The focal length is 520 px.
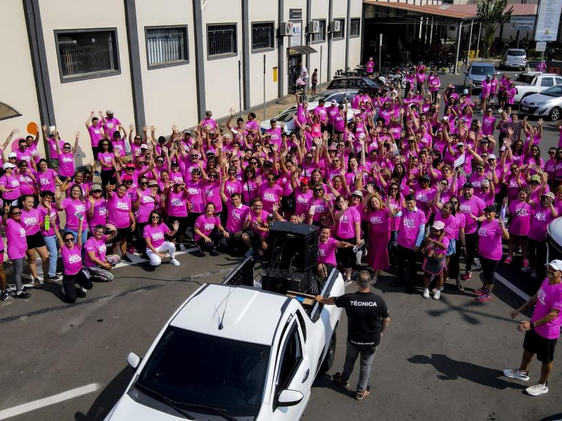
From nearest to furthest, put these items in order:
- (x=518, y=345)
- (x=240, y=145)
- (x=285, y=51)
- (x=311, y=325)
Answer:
(x=311, y=325) → (x=518, y=345) → (x=240, y=145) → (x=285, y=51)

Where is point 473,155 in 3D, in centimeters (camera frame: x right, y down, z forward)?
(426, -122, 1152)

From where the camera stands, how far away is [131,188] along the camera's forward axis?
9963 mm

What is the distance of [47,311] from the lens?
7.96 meters

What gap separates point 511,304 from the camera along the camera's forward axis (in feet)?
26.9

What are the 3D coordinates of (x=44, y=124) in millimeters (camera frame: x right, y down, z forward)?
(-6267, -2294, 13672)

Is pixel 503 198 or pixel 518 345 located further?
pixel 503 198

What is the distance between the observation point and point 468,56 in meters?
47.0

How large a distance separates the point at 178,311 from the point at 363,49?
37231 millimetres

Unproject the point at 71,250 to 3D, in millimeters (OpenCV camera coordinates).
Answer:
(-3298, 631, 8116)

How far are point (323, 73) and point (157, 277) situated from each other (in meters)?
25.5

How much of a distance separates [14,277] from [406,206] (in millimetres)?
6930

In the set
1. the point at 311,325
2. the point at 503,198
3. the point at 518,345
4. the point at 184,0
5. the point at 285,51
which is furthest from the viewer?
the point at 285,51

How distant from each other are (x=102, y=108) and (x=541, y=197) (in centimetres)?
1225

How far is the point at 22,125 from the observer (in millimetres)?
13146

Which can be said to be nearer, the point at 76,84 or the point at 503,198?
the point at 503,198

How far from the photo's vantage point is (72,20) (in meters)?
14.1

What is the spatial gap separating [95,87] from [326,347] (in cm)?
1204

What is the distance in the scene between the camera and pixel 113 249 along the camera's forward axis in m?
9.63

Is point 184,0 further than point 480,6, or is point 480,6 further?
point 480,6

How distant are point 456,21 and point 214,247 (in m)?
34.4

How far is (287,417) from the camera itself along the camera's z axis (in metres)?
4.73

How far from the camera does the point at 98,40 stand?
15.3 metres
